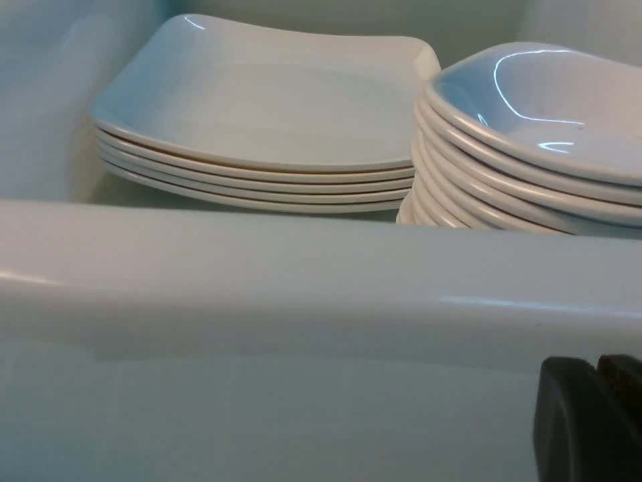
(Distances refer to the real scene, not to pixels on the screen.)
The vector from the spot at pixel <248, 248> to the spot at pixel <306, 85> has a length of 0.364 m.
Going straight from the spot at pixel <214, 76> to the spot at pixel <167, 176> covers 0.125 m.
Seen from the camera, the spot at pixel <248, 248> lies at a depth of 0.135 m.
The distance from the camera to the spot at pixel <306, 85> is 0.477 m.
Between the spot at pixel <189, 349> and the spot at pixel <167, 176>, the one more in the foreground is the spot at pixel <189, 349>.
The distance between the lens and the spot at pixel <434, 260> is 0.135 m.
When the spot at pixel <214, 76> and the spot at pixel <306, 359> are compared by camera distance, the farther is the spot at pixel <214, 76>.
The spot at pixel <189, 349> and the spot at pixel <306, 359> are 0.026 m apart.
